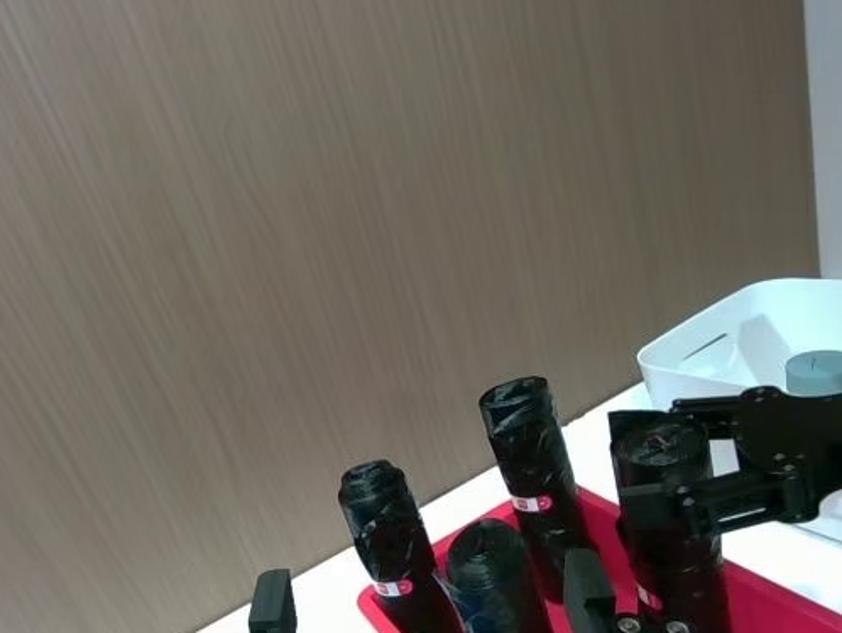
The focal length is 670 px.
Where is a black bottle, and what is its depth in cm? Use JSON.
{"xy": [382, 515], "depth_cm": 38.3}
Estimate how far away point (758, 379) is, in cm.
62.2
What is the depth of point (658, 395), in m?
0.527
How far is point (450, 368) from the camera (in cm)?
64.0
